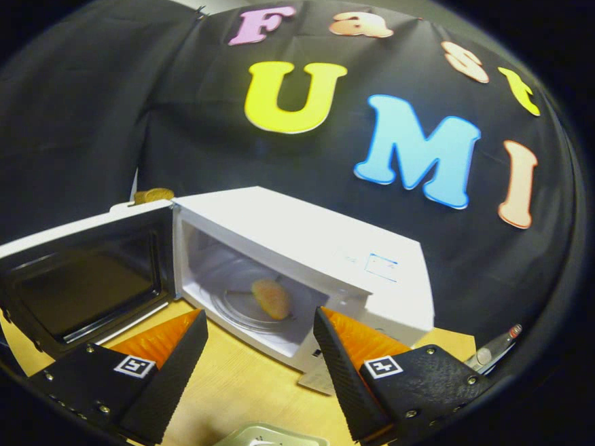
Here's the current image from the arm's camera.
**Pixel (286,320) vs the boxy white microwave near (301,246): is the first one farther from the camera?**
yes

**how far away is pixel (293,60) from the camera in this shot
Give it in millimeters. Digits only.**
503

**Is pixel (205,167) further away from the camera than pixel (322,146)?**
yes

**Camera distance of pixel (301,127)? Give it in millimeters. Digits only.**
557

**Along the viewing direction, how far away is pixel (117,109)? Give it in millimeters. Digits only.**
546

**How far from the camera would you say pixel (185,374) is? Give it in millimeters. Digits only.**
78

